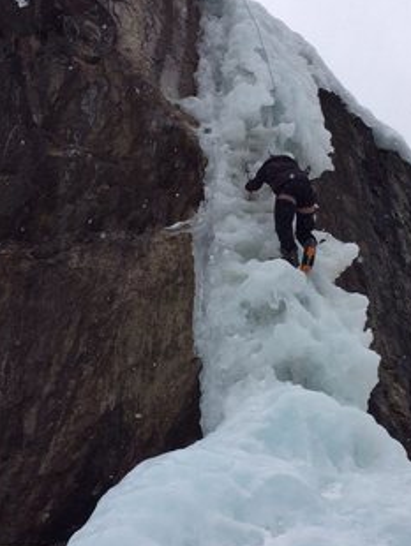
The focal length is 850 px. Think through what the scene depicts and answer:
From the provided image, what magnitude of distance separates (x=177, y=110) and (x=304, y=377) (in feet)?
7.93

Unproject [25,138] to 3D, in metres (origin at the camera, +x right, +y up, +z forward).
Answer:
(-1.35, 1.02, 6.51)

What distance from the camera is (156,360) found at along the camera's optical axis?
19.9 ft

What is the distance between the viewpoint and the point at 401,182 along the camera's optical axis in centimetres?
922

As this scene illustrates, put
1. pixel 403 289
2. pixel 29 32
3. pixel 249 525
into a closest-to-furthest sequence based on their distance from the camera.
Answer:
1. pixel 249 525
2. pixel 29 32
3. pixel 403 289

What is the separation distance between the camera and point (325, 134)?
7.60 metres

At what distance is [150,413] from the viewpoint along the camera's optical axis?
234 inches

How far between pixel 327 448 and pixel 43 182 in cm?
300

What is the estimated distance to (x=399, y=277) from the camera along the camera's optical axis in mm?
8091

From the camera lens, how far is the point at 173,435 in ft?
19.5

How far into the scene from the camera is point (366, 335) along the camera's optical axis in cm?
628

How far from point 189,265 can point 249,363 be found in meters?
0.95

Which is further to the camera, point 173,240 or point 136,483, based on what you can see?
point 173,240

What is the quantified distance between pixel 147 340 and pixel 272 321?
92 centimetres

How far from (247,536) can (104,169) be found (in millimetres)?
3524

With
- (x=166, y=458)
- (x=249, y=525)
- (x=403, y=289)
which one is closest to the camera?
(x=249, y=525)

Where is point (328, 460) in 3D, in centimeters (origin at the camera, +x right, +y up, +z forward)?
(69, -104, 471)

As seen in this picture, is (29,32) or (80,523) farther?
(29,32)

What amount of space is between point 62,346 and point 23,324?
0.31 m

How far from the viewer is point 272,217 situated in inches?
268

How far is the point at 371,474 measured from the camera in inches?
185

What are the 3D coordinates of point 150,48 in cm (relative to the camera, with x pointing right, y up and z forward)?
(-44, 183, 696)

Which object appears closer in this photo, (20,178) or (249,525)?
(249,525)
